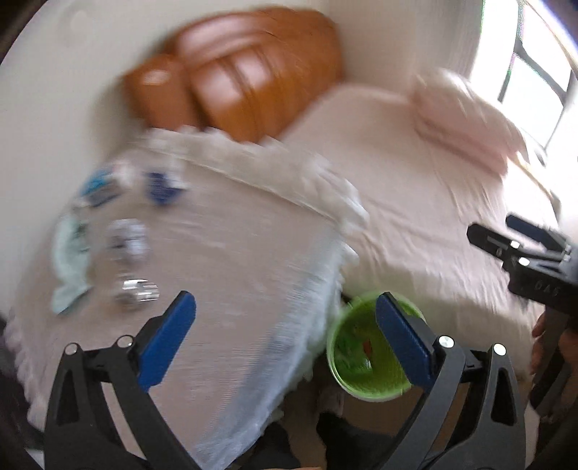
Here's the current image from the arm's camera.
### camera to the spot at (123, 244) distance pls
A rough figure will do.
0.23 m.

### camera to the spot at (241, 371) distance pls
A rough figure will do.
0.19 m.

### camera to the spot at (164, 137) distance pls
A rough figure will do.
0.42 m.

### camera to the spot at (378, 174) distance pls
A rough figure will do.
0.76 m.

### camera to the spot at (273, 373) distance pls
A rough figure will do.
0.22 m.

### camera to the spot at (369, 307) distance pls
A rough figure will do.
0.55 m.

